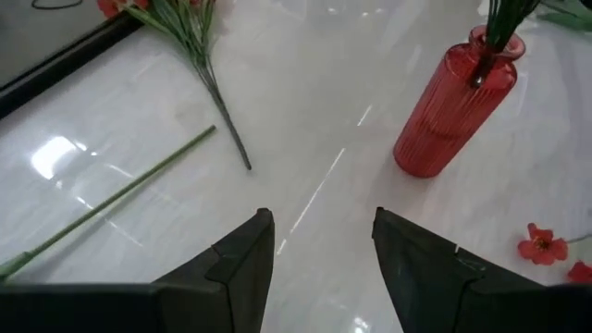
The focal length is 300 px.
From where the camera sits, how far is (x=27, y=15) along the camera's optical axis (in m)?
1.759

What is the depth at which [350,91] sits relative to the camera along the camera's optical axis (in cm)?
35.1

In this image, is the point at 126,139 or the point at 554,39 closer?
the point at 126,139

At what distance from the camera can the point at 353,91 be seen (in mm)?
351

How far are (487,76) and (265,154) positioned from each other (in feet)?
0.632

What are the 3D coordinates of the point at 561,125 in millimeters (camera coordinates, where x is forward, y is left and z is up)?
(344, -306, 51)

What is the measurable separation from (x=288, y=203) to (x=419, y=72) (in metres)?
0.248

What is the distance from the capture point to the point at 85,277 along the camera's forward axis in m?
0.225

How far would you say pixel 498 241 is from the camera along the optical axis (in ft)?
0.861

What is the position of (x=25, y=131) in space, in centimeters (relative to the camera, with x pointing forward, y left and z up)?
(29.1, 26.8, 3.7)

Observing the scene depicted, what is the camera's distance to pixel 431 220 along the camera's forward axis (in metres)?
0.270

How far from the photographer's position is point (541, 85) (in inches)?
14.93

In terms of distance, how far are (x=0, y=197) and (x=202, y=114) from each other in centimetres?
18.5

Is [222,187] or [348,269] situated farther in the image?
[222,187]

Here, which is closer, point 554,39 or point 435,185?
point 435,185

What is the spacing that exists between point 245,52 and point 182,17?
0.089 metres

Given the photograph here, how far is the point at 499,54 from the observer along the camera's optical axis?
0.619 feet

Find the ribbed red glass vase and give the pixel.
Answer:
[450, 106]
